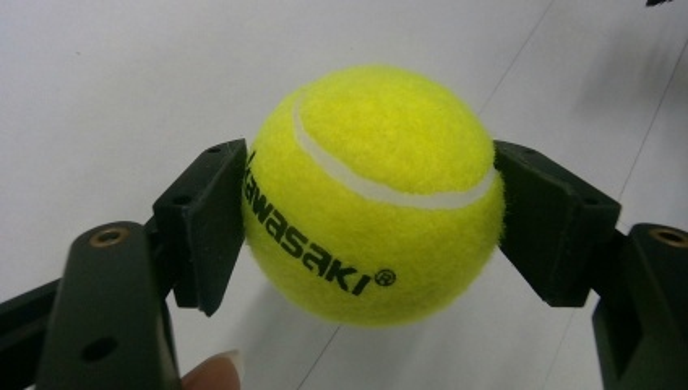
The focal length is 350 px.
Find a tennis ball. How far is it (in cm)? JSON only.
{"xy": [374, 199], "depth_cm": 7.8}
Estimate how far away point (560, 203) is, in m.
0.080
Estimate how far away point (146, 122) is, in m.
0.174
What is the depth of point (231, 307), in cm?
15.2
